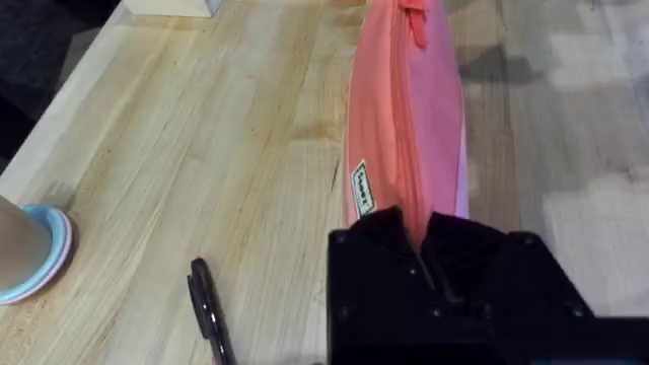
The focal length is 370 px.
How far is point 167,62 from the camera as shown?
39.6 centimetres

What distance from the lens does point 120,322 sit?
0.259 m

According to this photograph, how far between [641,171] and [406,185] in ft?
0.649

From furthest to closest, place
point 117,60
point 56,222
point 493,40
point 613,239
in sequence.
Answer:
point 117,60 > point 493,40 > point 56,222 > point 613,239

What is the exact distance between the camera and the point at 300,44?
1.254 ft

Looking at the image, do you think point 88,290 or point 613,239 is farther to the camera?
point 88,290

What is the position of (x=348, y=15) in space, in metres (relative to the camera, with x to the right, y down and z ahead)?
(0.029, -0.182, 0.395)

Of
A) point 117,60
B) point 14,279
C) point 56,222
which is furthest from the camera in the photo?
point 117,60

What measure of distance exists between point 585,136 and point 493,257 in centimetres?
21.6

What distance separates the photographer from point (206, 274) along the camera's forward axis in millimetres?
263

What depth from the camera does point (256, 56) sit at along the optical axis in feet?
1.256

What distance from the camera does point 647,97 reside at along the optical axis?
0.962 ft

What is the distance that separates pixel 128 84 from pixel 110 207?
0.148 m

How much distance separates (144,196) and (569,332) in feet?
1.001

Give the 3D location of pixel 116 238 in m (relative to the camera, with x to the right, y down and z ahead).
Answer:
(-0.164, 0.042, 0.294)

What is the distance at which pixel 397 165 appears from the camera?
7.79 inches

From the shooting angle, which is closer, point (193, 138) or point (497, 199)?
point (497, 199)

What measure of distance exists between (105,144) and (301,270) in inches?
9.08

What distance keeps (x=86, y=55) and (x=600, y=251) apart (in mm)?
524

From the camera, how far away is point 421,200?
7.39 inches

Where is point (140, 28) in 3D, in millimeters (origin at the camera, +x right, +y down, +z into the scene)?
(-213, -185, 435)

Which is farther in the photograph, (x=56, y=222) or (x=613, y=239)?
(x=56, y=222)

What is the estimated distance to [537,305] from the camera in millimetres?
109
